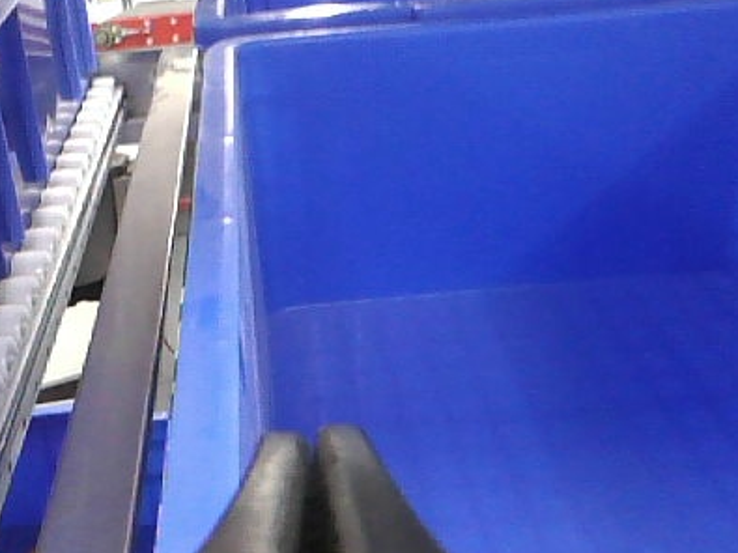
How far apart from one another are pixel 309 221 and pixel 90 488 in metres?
0.18

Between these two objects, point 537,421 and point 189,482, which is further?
point 537,421

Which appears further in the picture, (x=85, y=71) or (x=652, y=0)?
(x=85, y=71)

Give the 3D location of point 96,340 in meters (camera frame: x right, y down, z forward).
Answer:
(-0.156, 0.037, 0.523)

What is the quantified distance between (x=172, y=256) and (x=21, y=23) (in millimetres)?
248

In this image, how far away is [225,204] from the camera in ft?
1.04

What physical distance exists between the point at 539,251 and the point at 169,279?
22.8cm

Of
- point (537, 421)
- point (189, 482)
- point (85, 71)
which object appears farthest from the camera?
point (85, 71)

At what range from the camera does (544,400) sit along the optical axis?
18.21 inches

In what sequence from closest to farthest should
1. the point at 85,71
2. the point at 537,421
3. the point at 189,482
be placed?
the point at 189,482 < the point at 537,421 < the point at 85,71

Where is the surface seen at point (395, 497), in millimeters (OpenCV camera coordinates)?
(3, 23, 99)

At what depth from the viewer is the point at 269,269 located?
518 mm

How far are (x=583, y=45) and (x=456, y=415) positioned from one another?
0.20 meters

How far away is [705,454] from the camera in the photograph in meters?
0.43

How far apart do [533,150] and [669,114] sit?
7.2 centimetres

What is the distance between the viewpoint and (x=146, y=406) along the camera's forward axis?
441 mm

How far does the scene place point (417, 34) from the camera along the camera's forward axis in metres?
0.47

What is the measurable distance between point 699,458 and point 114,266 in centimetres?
36.4

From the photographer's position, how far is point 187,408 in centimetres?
21.4

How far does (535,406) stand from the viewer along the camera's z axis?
45.8 centimetres

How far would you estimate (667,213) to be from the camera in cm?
52.9

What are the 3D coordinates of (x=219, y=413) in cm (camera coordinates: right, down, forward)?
(-3.4, 3.2, 21.2)

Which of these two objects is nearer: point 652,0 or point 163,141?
point 652,0
